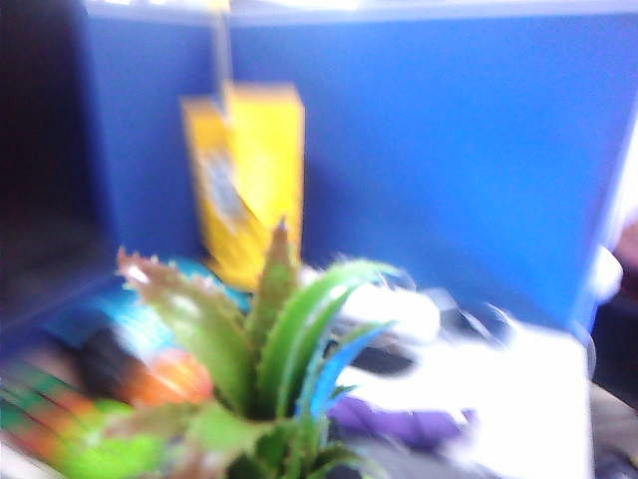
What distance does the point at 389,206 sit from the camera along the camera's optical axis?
2.023 feet

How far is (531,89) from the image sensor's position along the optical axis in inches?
19.74

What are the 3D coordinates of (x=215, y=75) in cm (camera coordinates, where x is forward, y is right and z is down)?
(65.9, -16.2, -24.0)

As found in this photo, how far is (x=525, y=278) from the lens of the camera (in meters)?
0.571

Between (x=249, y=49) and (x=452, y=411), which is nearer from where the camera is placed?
(x=452, y=411)

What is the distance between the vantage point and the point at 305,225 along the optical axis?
26.91 inches

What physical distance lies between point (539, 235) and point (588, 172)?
88 mm

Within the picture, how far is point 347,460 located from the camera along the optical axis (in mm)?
80

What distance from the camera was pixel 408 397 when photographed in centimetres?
46.6

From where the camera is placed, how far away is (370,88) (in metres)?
0.578

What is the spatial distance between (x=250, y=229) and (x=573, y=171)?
389mm

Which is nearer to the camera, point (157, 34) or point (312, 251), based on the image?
point (157, 34)

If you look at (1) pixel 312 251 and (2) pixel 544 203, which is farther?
(1) pixel 312 251

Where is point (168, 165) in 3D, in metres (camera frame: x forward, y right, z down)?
(0.614, -0.215, -0.102)

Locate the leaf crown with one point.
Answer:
(270, 340)

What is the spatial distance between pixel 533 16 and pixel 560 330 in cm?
37.2

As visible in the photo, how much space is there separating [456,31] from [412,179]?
0.582 feet

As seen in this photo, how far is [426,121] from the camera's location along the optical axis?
0.560 metres
